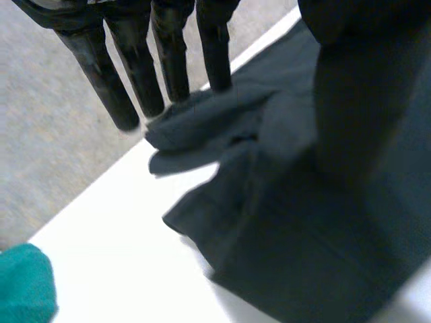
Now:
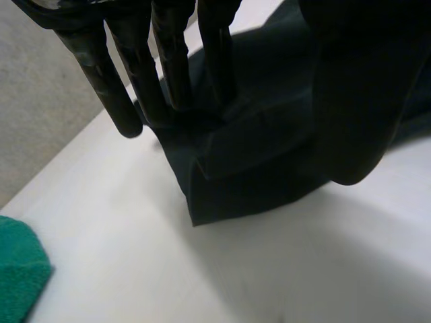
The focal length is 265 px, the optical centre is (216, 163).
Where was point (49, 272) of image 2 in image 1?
[52, 312]
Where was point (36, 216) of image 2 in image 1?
[56, 250]
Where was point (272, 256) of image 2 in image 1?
out of view
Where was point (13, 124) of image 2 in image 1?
[52, 161]
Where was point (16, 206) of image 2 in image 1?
[45, 235]
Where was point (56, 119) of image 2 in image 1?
[88, 158]
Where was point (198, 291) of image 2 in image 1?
out of view
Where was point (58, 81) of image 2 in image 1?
[94, 125]
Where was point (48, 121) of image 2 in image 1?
[82, 159]
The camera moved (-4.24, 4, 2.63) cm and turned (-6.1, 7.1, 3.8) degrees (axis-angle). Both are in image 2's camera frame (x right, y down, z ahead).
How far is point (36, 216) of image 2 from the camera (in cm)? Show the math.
Same point in image 1: (56, 250)
Lens distortion: small
Without the rotation = (56, 250) rotated by (6.1, -7.1, -3.8) degrees = (19, 238)
Disparity in y = 238 - 216 = 22 px
Pixels from centre = 238 - 163 = 75 px
Depth = (focal length * move down - pixels from centre * move ahead) / disparity = (265 * 4 - 75 * 2.63) / 22 = (1060 - 197.25) / 22 = 862.75 / 22 = 39.2 cm
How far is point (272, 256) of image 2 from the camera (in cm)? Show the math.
Same point in image 1: out of view, so can't triangulate
Estimated depth ~ 15.0 cm
